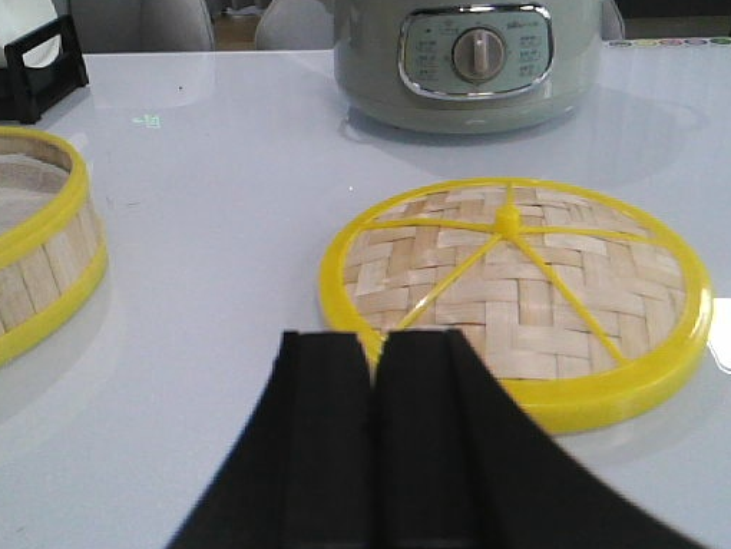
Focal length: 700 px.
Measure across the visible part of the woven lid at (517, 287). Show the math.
Physical size ≈ 21.2 cm
Opposite edges: (352, 223), (696, 358)
Apparent size = √((696 − 352)² + (358 − 223)²) = 370 px
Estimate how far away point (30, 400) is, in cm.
36.1
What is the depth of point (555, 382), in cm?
32.3
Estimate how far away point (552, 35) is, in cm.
55.9
